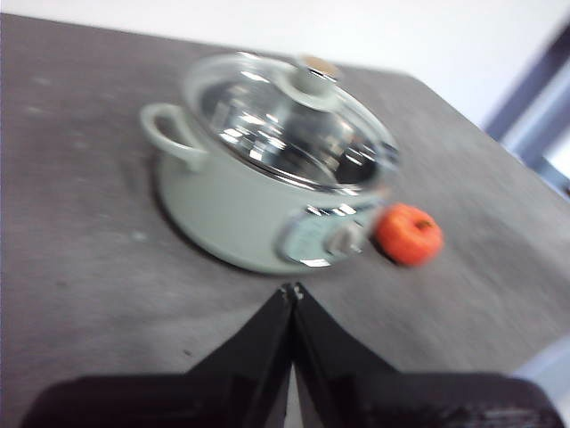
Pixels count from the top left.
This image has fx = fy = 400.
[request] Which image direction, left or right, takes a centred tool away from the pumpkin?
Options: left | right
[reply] left
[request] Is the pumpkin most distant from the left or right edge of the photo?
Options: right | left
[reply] left
